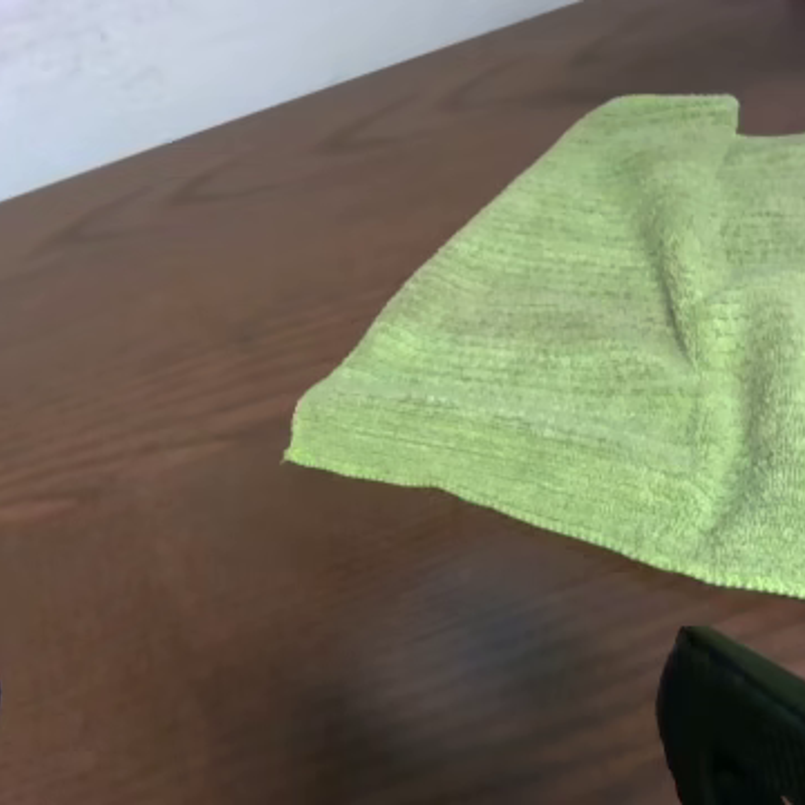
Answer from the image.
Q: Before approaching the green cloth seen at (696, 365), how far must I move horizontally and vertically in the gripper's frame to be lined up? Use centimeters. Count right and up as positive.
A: (15.6, -4.5)
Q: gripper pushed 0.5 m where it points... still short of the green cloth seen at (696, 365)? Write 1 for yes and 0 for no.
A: 0
